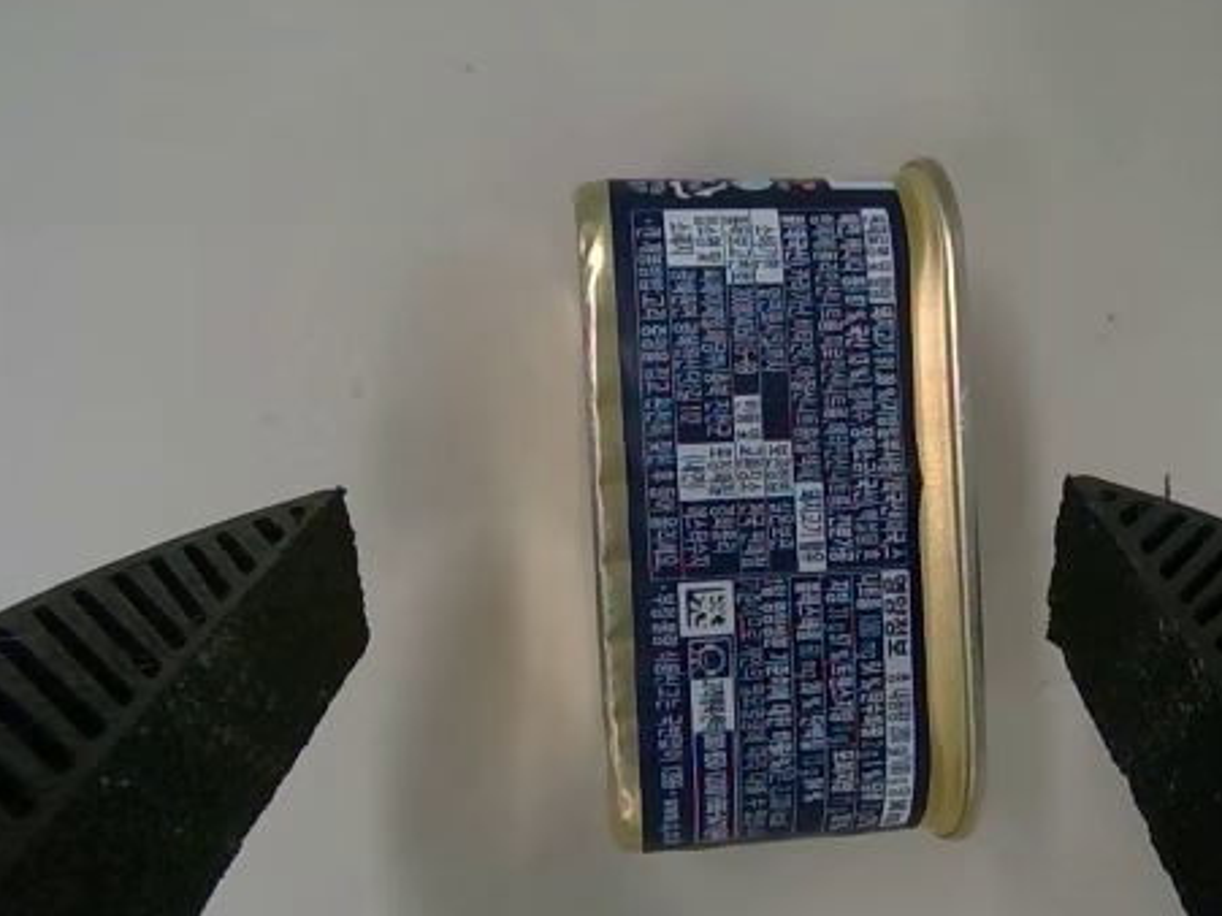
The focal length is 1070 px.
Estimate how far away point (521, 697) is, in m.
0.19
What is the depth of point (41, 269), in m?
0.17
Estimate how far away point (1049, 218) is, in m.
0.20
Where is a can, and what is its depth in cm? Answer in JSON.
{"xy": [765, 516], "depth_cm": 14.0}
